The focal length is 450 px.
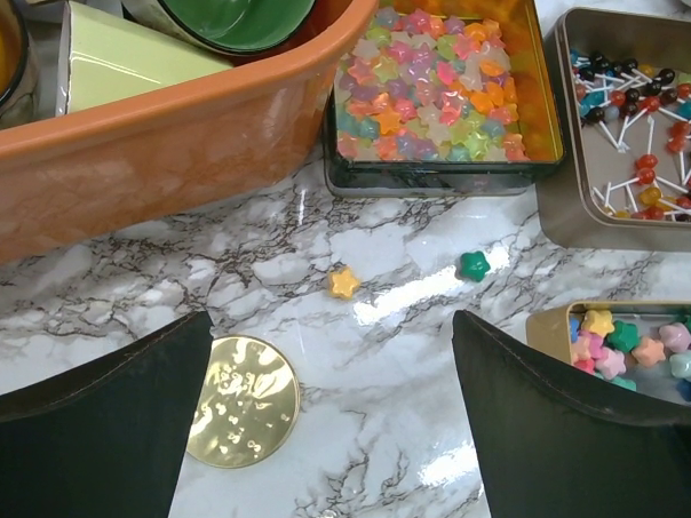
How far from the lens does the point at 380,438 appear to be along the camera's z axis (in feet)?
0.999

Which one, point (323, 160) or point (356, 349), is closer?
point (356, 349)

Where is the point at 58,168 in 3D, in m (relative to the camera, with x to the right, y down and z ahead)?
(-0.121, -0.038, 0.188)

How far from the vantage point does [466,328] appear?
5.19 inches

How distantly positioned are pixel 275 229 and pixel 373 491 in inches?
7.65

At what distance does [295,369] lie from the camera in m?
0.309

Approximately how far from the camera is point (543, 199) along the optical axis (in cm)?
36.0

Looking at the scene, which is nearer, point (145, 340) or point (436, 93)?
point (145, 340)

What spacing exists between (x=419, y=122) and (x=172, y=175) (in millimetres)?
206

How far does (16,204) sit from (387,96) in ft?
0.870

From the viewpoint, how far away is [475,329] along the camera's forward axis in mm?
124

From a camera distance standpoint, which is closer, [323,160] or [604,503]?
[604,503]

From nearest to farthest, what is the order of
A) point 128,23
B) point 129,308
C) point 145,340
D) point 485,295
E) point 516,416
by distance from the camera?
point 516,416 → point 145,340 → point 128,23 → point 129,308 → point 485,295

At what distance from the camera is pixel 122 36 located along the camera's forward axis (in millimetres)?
217

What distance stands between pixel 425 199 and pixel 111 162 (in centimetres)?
23.0

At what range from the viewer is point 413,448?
30.6 cm

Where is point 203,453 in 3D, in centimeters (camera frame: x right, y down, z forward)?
(-9.0, 12.3, 27.9)

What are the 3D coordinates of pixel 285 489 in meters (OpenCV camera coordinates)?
(-0.039, 0.150, 0.287)

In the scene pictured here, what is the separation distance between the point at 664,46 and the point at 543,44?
0.125 m

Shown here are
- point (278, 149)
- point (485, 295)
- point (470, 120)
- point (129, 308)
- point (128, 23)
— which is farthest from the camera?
point (470, 120)

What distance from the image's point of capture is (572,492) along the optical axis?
0.070 meters

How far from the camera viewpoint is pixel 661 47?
0.398 m

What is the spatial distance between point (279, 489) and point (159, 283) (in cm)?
16.1
